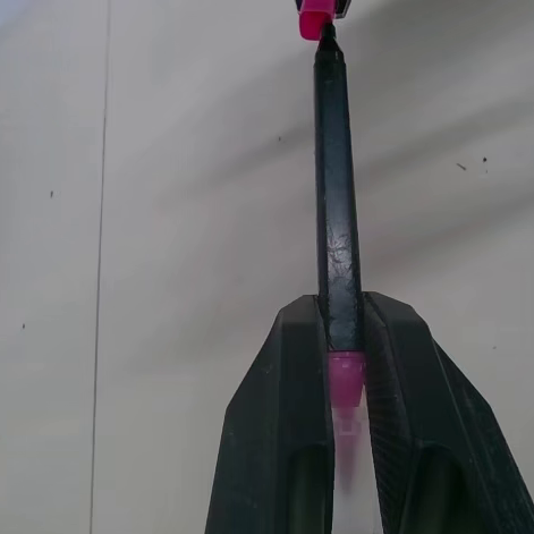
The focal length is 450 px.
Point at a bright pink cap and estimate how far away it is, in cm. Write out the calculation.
Pixel: (346, 363)
Endpoints: (346, 352), (346, 407)
Size in pixels = 407 − 352 = 55 px
Actual size ≈ 1.2 cm
Depth = focal length × actual size ÷ size in pixels = 450 × 1.2 ÷ 55 = 9.8 cm
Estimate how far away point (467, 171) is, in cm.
18.7
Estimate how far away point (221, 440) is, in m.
0.064
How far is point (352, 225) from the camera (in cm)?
10.0
